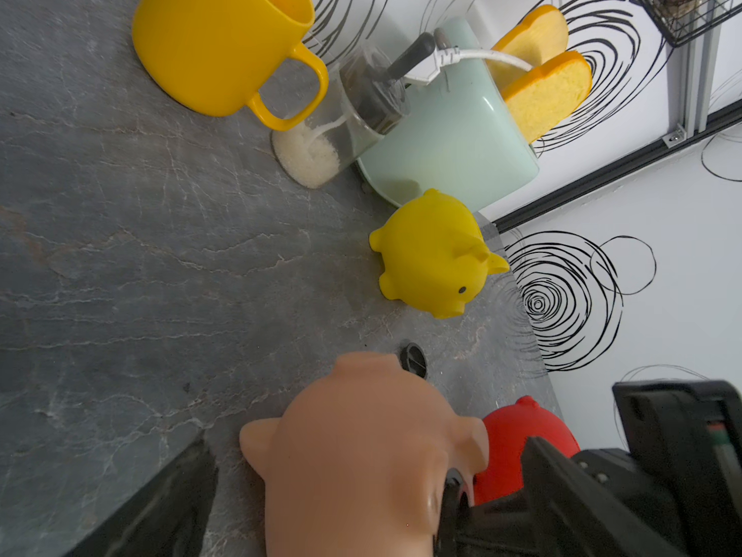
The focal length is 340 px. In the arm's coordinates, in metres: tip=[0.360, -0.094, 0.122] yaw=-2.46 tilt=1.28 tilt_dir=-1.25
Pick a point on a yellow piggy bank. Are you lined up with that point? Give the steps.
Yellow piggy bank: pixel (431, 254)
Spot straight below the gripper: (171, 480)
Gap right in the picture ≈ 0.147 m
Gap up in the picture ≈ 0.172 m
Picture right, in the arm's axes = (cos(yaw), sin(yaw)) = (cos(-2.46), sin(-2.46)) = (-0.777, -0.630)
Picture up, in the arm's axes = (-sin(yaw), cos(yaw)) = (0.630, -0.777)
Move = gap right · picture right + gap up · picture up = 0.147 · (-0.777, -0.630) + 0.172 · (0.630, -0.777) = (-0.006, -0.226) m
New position = tip + move = (0.360, -0.094) + (-0.006, -0.226) = (0.354, -0.320) m
Length of the move = √((-0.006)² + (-0.226)²) = 0.226 m
Lined up (within 0.02 m)? 0.226 ≥ 0.02, so no
